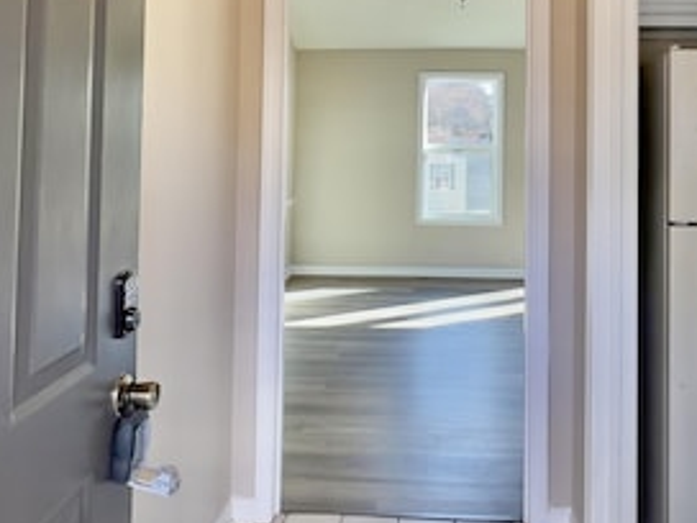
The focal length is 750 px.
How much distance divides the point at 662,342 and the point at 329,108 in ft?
18.0

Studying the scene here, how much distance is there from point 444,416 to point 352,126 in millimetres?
4126

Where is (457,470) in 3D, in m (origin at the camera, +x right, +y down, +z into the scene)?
(0.46, 0.83, 3.26)

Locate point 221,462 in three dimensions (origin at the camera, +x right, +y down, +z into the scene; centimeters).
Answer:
(-41, 64, 270)

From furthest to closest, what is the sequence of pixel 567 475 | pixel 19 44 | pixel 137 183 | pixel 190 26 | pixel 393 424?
pixel 393 424, pixel 567 475, pixel 190 26, pixel 137 183, pixel 19 44

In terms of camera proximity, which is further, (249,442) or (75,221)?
(249,442)

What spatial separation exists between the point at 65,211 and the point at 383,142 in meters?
6.56

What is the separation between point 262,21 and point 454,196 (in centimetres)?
506

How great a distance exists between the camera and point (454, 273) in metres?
7.53

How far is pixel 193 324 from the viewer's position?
2282 mm

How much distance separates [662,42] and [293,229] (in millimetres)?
5444

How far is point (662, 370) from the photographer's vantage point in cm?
235

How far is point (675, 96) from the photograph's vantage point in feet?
7.09

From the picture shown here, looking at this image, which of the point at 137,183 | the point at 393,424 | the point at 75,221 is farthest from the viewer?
the point at 393,424

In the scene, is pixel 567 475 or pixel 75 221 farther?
pixel 567 475

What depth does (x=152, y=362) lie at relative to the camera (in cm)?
197

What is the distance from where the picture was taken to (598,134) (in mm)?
2172

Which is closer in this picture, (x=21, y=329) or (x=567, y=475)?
(x=21, y=329)

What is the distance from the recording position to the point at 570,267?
257 cm

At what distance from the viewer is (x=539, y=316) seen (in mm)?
2634

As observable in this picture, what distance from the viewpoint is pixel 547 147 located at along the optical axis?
8.33 feet

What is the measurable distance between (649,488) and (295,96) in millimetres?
5582

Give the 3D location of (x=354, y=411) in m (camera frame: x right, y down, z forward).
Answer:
(0.05, 0.71, 3.95)
